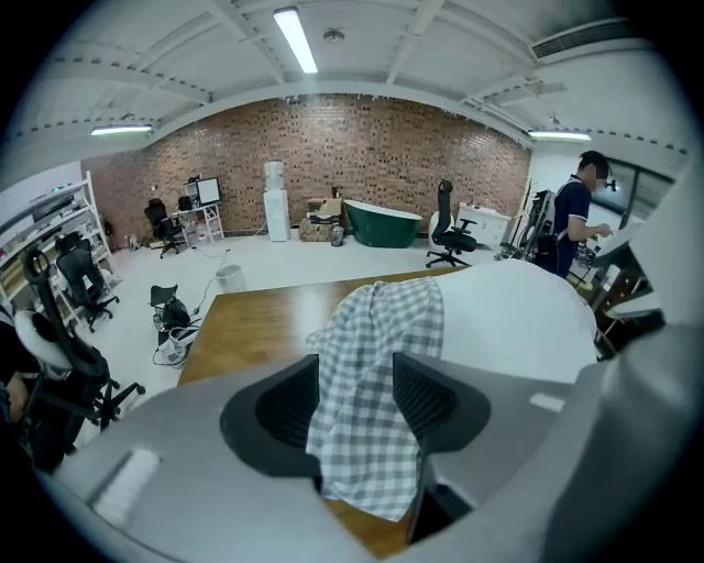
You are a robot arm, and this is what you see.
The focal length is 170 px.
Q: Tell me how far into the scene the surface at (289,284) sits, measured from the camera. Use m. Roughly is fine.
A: 1.72 meters
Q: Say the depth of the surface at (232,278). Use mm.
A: 1333 millimeters
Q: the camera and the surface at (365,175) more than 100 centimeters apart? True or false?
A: true
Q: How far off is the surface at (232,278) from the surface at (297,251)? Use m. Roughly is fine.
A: 1.12 meters
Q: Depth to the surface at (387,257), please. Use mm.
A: 2390 millimeters
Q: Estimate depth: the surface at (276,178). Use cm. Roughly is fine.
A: 219 centimeters
